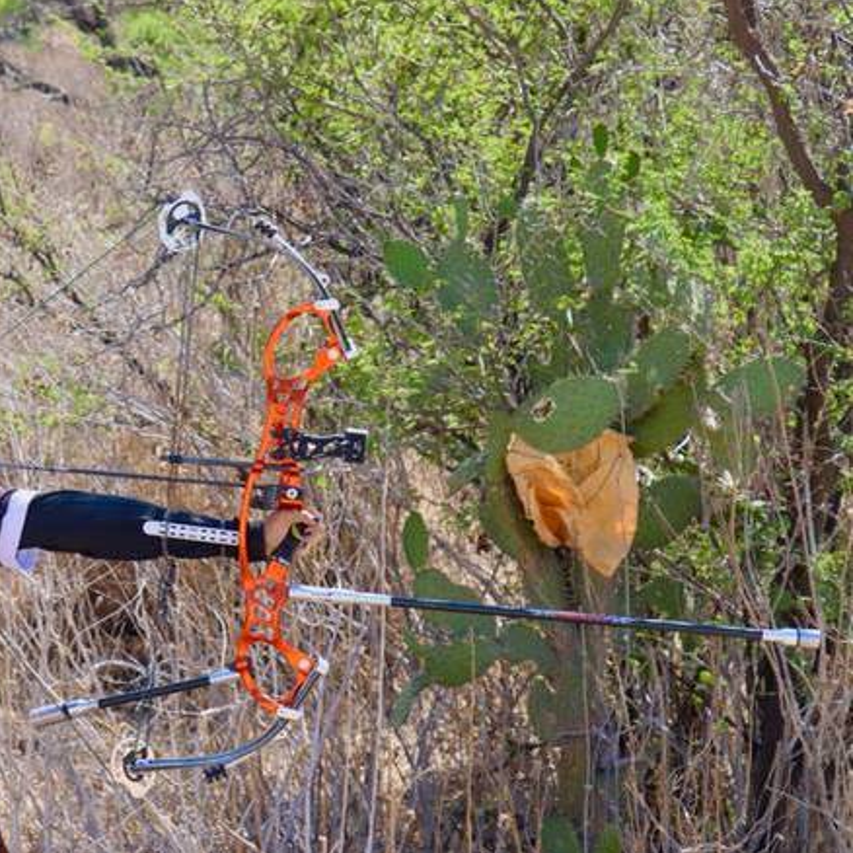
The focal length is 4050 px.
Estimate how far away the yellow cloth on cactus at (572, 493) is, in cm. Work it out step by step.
Edge pixels: (606, 429), (605, 577)
Actual span: about 29.5 cm
Apparent span = sqrt((606 - 605)^2 + (577 - 429)^2) = 148 px
Depth = focal length * actual span / apparent span = 4050 * 29.5 / 148 = 807.3 cm
